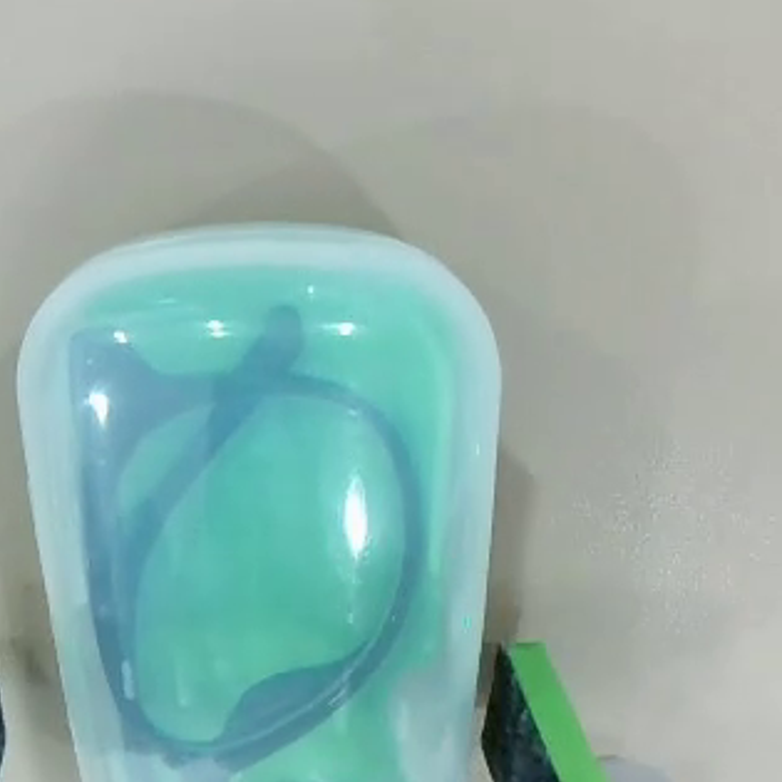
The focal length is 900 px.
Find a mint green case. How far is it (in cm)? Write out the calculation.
Location: (261, 619)
Endpoints: (47, 593), (484, 605)
Apparent size = sqrt((484 - 47)**2 + (605 - 593)**2) = 437 px
Physical size ~ 6.1 cm
Distance = focal length * physical size / apparent size = 900 * 6.1 / 437 = 12.6 cm
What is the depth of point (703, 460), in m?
0.14
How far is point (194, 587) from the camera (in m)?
0.12
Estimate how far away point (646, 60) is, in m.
0.12
